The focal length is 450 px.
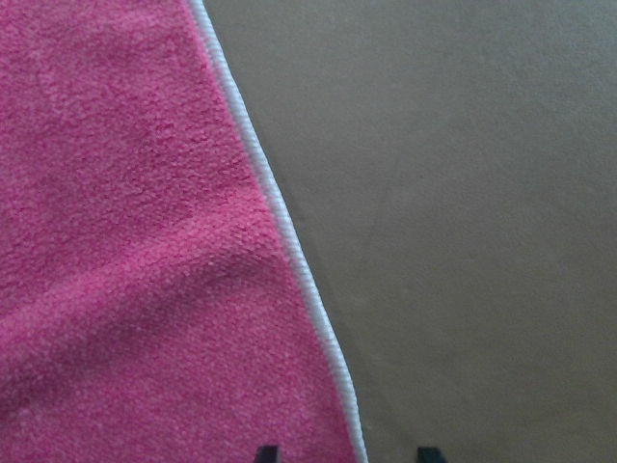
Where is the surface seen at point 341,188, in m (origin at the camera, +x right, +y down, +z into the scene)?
(0.012, -0.015, 0.165)

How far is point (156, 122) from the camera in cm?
17.1

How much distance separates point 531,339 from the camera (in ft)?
0.509

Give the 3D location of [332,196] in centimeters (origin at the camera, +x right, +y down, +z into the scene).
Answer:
(0.8, -1.3, 16.5)

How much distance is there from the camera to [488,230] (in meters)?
0.159

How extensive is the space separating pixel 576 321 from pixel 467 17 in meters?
0.117

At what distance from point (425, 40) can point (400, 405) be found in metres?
0.134

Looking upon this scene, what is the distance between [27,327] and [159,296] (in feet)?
0.170

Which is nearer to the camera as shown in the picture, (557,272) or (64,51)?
(557,272)

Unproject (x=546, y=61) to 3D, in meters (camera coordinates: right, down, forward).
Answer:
(0.086, -0.062, 0.162)

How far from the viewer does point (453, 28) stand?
166 millimetres

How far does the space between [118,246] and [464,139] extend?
5.29 inches

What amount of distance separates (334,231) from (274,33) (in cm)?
8.0

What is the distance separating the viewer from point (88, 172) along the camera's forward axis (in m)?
0.172

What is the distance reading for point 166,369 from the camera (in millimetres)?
163

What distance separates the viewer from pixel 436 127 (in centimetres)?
16.4

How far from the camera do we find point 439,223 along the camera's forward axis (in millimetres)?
161

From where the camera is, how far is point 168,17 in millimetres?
174

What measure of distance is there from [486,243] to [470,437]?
2.66 inches
